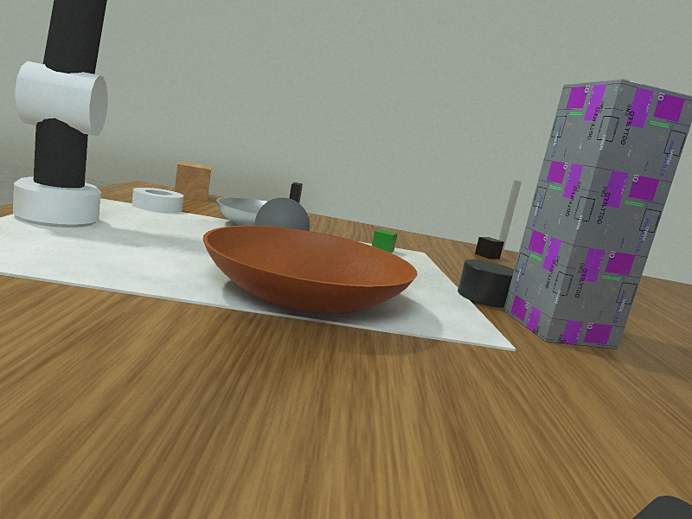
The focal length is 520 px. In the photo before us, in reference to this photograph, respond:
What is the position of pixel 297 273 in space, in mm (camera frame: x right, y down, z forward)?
(-43, 13, 462)

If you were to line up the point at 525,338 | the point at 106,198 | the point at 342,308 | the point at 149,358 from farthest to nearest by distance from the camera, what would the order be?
the point at 106,198, the point at 525,338, the point at 342,308, the point at 149,358

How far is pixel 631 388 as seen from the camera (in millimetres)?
359

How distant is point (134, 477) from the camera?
0.611 feet

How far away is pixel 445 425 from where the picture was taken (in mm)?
263

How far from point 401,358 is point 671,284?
2.274 ft

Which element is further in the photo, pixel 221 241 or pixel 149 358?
pixel 221 241

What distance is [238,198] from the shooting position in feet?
2.219

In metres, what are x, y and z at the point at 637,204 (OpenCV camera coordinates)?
(0.228, -0.043, 0.407)

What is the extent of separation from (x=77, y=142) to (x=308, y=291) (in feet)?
0.971

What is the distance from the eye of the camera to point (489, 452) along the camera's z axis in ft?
0.805

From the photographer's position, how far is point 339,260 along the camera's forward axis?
479 mm

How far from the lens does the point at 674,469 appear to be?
0.263 m

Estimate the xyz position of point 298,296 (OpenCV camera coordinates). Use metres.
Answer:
(-0.031, 0.024, 0.342)

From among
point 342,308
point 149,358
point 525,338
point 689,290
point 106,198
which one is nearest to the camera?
point 149,358

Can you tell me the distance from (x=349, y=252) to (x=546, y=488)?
28.9 centimetres

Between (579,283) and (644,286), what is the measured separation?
43.0 cm

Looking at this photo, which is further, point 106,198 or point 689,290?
point 689,290

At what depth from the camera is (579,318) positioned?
16.69 inches

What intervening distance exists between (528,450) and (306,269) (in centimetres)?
26.2

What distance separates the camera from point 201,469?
197 millimetres

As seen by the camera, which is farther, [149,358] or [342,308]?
[342,308]

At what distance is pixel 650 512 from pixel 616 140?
0.908 ft
